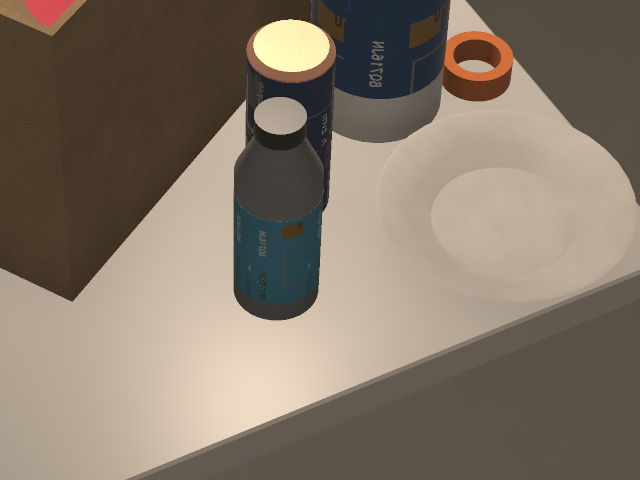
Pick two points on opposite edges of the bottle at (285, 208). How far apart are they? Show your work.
Physical size ~ 5.1 cm
Edge pixels: (234, 208), (321, 209)
Size in pixels = sqrt((321 - 234)**2 + (209 - 208)**2) = 87 px
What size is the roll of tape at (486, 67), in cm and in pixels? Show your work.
Physical size ~ 4.4 cm
Edge pixels: (444, 63), (511, 70)
Size in pixels = sqrt((511 - 444)**2 + (70 - 63)**2) = 67 px
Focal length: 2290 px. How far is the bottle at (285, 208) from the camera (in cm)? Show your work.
Depth = focal length * physical size / size in pixels = 2290 * 5.1 / 87 = 134.2 cm
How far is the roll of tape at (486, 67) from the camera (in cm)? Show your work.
Depth = focal length * physical size / size in pixels = 2290 * 4.4 / 67 = 150.4 cm
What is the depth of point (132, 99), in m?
1.35
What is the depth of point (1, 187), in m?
1.34
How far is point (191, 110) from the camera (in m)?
1.44
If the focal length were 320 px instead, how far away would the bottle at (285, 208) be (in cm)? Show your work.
Depth = focal length * physical size / size in pixels = 320 * 5.1 / 87 = 18.8 cm
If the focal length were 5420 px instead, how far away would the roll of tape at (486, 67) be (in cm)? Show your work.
Depth = focal length * physical size / size in pixels = 5420 * 4.4 / 67 = 355.9 cm
